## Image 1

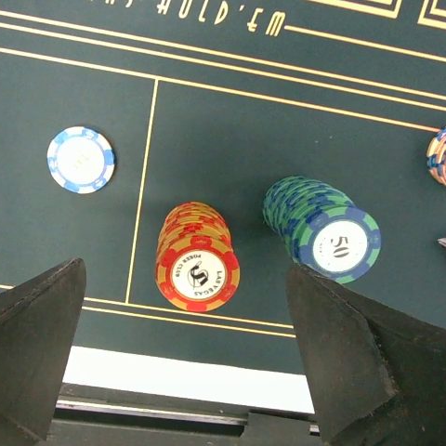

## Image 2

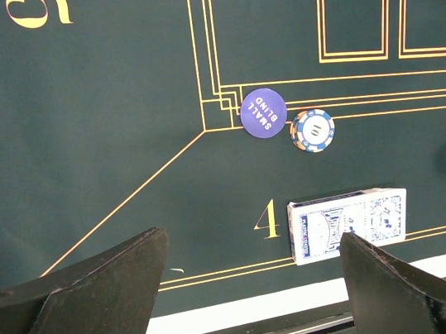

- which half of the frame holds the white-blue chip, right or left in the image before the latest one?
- Left.
